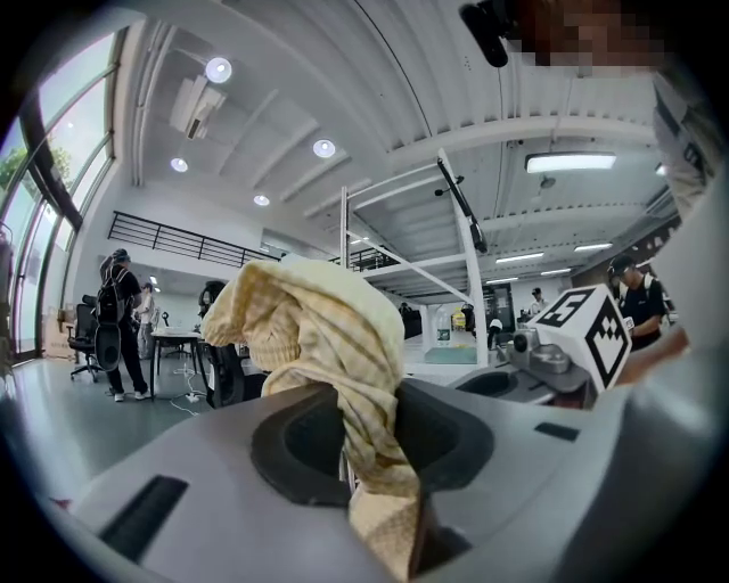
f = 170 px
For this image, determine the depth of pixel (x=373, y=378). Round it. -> That's 9 centimeters.
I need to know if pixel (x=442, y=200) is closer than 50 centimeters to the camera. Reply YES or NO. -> NO
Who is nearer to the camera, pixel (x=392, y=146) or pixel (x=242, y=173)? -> Pixel (x=392, y=146), I think.
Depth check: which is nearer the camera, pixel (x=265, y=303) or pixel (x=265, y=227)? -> Pixel (x=265, y=303), it seems.
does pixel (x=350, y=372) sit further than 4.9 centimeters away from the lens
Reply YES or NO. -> YES
